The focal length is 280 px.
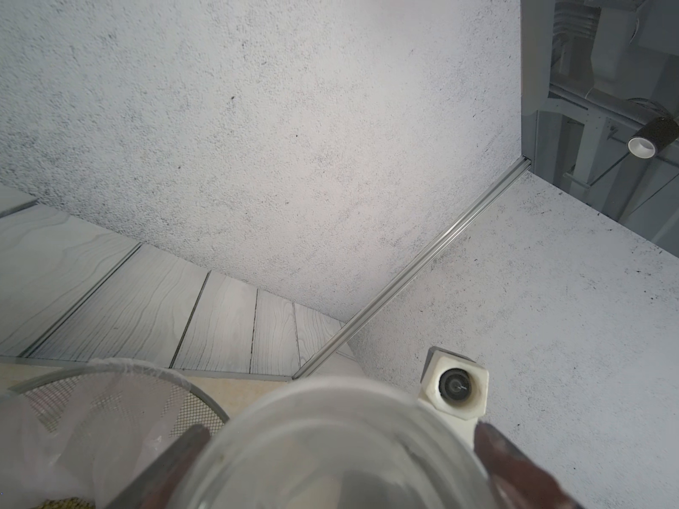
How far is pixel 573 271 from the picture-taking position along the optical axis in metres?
0.672

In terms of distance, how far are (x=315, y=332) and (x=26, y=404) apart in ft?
2.278

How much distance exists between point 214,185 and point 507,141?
705mm

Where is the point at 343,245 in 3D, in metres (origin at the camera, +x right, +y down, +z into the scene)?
(0.009, -0.017, 0.690)

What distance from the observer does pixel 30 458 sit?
220mm

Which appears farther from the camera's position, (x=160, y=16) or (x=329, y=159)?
(x=329, y=159)

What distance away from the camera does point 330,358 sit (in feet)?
3.001

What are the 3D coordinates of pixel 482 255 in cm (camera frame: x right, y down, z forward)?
(39.4, 0.5, 79.5)

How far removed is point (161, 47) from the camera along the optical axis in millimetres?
324

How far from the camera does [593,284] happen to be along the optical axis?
644 mm

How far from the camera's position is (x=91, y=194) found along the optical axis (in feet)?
1.228

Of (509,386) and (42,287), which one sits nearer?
(42,287)

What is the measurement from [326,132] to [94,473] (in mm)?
519

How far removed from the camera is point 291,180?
514mm

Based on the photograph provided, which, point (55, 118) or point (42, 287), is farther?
point (42, 287)

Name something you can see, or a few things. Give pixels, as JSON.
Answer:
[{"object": "jar", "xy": [335, 444]}]

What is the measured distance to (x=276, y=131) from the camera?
1.460 feet

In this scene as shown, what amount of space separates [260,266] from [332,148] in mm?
269
